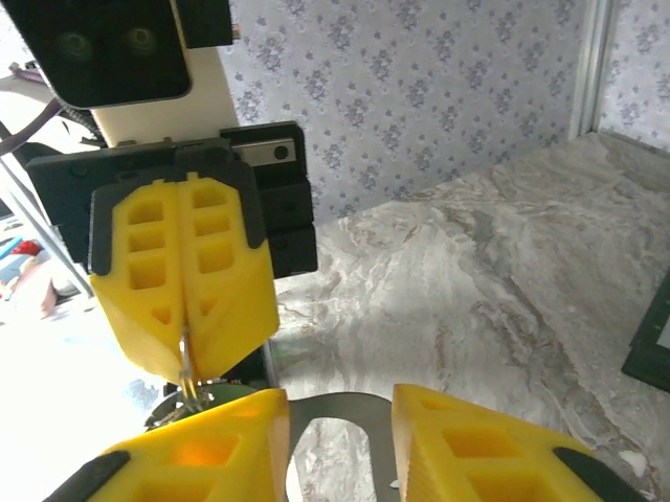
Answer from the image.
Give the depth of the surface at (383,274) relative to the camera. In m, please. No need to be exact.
0.61 meters
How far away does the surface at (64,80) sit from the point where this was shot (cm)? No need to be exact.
12 centimeters
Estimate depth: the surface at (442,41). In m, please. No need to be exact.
0.69 meters
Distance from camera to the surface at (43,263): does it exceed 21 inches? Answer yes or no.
Yes
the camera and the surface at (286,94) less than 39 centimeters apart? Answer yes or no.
No
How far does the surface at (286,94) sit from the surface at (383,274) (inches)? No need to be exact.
13 inches
